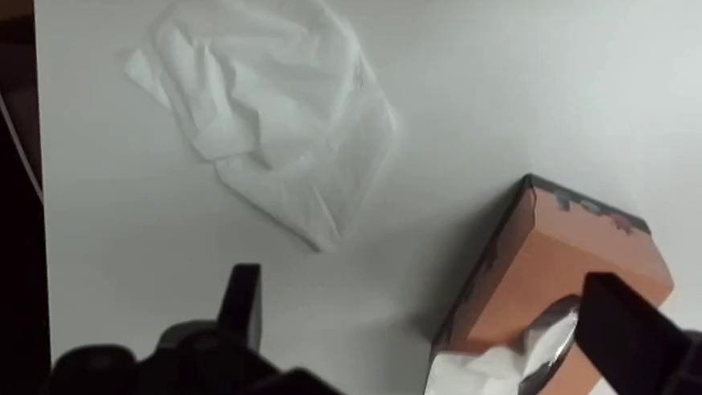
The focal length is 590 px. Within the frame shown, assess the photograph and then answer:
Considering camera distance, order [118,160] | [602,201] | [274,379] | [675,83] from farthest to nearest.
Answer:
1. [118,160]
2. [602,201]
3. [675,83]
4. [274,379]

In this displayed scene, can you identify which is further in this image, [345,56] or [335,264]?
[335,264]

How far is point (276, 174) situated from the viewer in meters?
0.633

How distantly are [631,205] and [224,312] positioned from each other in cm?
52.5

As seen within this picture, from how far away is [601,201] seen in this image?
571 millimetres

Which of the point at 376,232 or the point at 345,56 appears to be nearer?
the point at 345,56

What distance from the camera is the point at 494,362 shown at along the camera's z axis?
1.527 ft

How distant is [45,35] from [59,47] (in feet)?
0.065

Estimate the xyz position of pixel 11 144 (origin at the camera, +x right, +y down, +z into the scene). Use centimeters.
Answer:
(-85.1, -13.3, 143.6)

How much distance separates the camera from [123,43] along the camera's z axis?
0.622m

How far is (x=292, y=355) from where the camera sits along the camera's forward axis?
0.733 metres

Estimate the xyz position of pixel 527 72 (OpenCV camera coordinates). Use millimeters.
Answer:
(156, -111, 542)

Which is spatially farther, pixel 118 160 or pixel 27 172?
pixel 27 172

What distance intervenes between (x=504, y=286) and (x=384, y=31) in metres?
0.253

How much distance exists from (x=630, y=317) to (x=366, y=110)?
0.464 m

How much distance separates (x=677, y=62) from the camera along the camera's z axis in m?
0.515

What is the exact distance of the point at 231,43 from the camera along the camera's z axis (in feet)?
1.945

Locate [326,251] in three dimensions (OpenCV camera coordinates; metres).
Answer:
(-0.028, 0.060, 0.659)

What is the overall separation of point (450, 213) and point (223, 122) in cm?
25.5

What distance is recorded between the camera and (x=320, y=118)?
0.598m

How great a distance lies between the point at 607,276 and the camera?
0.155 metres

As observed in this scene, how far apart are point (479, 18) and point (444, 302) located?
0.296 metres

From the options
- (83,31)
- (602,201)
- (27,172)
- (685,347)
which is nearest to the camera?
(685,347)
